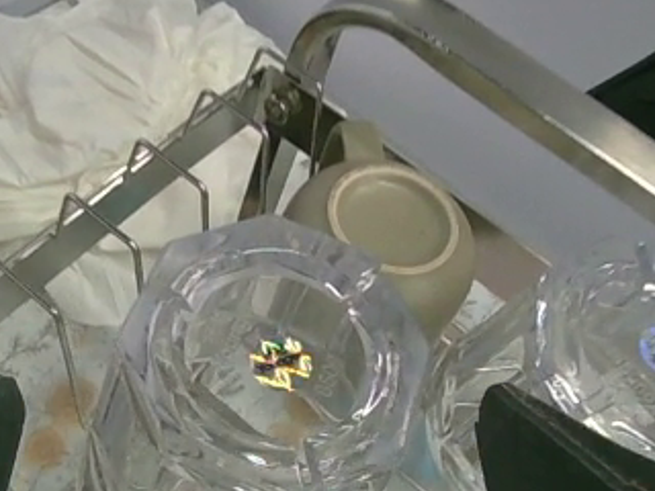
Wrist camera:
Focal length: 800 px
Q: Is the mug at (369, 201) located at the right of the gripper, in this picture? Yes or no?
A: yes
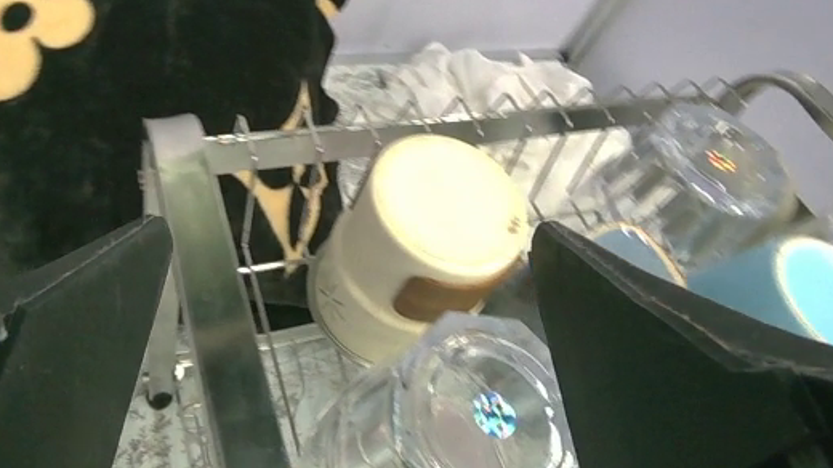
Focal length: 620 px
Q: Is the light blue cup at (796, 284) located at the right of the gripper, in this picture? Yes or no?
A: yes
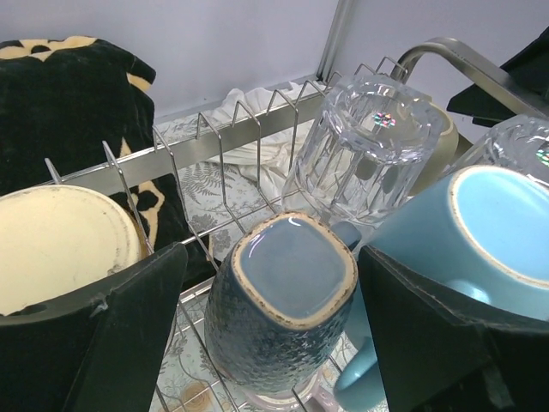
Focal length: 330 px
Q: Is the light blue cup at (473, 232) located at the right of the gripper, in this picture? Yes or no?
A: yes
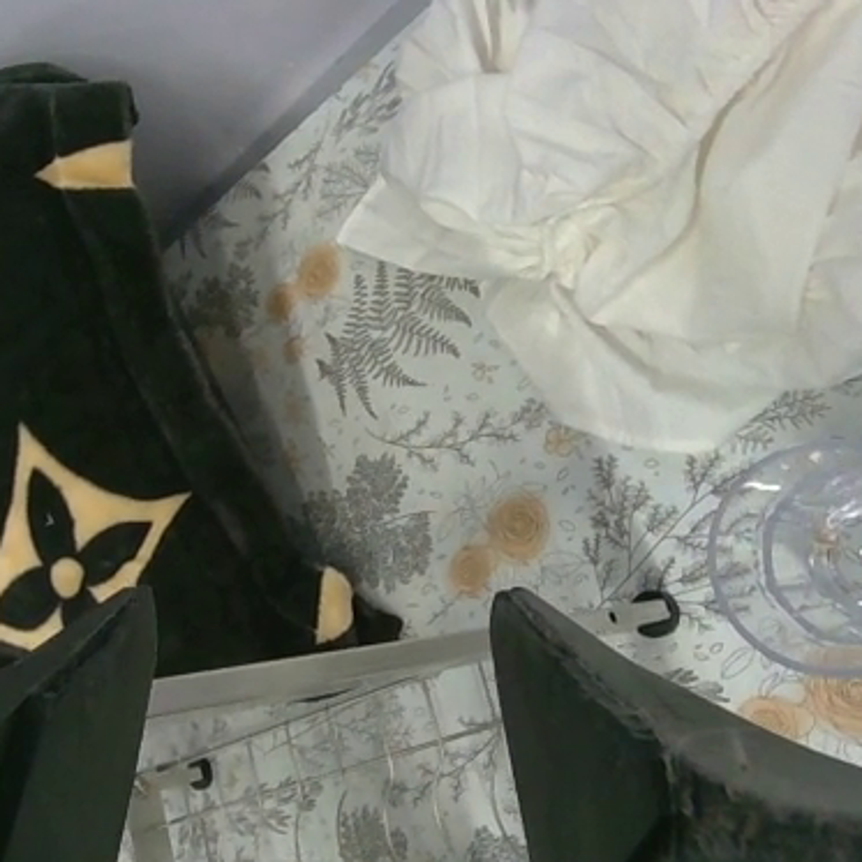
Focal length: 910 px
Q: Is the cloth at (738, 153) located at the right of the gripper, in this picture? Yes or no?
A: yes
